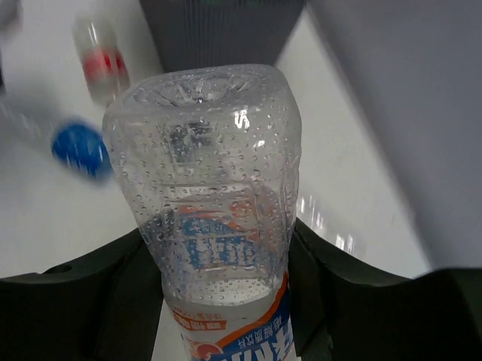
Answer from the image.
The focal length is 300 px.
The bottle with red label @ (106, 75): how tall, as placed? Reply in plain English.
I'd say 56 mm.
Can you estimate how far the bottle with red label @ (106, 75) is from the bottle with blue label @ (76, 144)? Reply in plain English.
About 117 mm apart.
